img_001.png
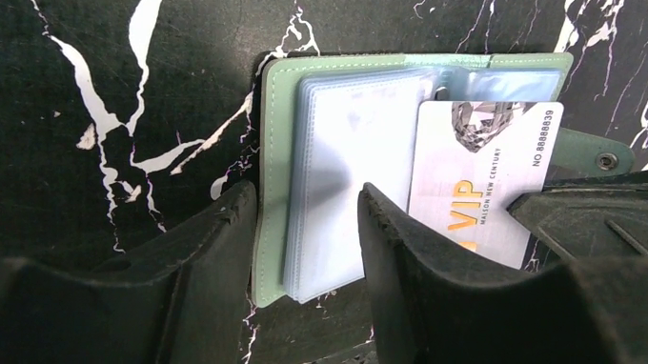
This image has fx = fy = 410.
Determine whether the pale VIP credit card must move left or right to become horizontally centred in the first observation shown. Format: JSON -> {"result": "left"}
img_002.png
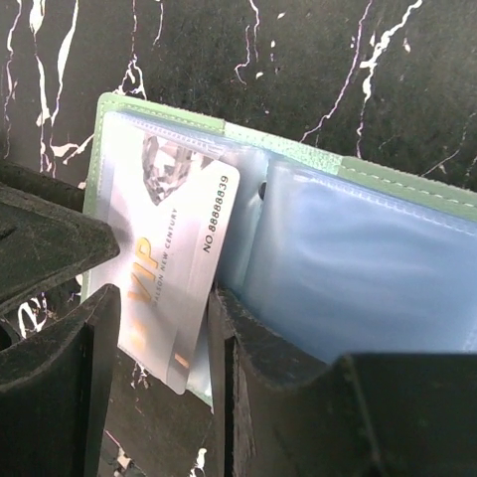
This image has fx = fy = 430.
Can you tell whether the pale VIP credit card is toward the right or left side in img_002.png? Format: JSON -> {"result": "left"}
